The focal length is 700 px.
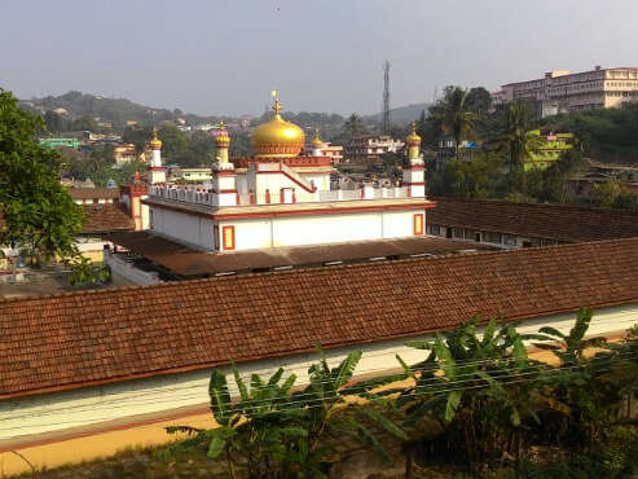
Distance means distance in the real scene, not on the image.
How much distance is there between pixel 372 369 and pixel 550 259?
5.75 meters

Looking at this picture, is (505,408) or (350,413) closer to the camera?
(505,408)

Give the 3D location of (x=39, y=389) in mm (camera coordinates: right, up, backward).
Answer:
(-4132, -2209, -10365)

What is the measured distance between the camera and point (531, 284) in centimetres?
1547

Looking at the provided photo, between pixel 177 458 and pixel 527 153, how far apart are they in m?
49.3

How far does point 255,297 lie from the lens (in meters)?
13.1

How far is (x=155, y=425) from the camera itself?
1123 centimetres

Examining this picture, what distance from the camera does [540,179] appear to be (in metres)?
56.9

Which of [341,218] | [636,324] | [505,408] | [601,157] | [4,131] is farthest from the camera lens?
[601,157]

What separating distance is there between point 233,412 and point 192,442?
594mm

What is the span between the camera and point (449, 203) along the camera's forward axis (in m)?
32.7

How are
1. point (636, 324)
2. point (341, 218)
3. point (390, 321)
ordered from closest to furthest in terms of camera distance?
point (390, 321) → point (636, 324) → point (341, 218)

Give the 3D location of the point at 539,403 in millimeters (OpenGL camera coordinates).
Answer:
(3151, -2346, -10175)

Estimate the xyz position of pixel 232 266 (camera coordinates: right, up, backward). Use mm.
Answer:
(-2569, -785, -20827)

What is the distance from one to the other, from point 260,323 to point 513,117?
43263mm

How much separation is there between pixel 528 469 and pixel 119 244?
2088 cm

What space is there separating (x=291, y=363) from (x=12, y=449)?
4.69 m

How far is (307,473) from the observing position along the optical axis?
28.9 ft

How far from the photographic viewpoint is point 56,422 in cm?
1092

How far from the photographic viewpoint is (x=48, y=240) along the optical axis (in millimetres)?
6572

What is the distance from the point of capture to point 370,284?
1422 cm

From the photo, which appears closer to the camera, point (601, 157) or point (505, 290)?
point (505, 290)
